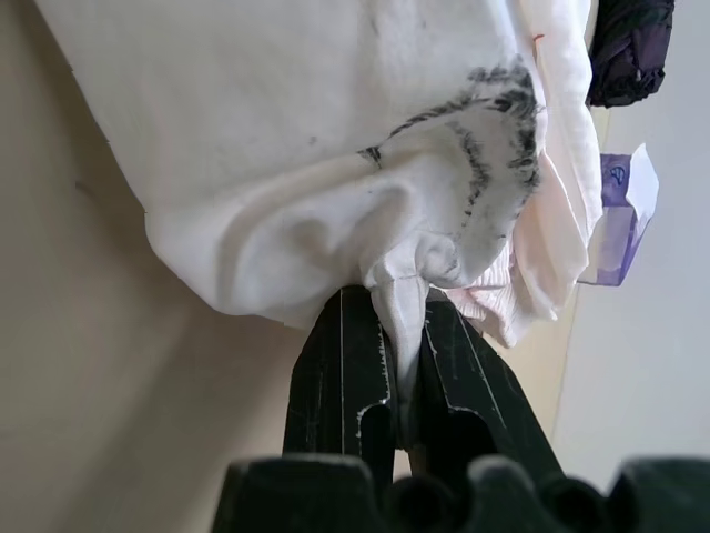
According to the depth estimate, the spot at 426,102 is six centimetres from the camera.
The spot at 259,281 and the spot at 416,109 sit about four centimetres from each other.
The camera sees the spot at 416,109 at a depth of six centimetres.
